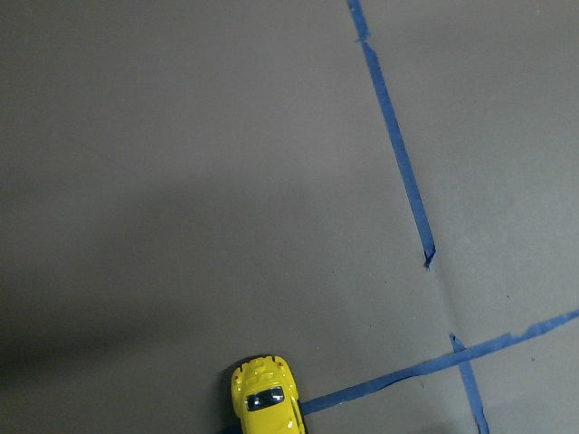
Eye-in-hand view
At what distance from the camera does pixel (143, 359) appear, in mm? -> 313
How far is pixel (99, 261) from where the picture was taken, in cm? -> 31.3
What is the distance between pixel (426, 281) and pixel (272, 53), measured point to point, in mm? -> 221
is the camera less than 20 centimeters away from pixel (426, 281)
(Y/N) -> N
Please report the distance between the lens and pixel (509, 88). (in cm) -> 35.3
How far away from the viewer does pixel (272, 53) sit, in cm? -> 33.4
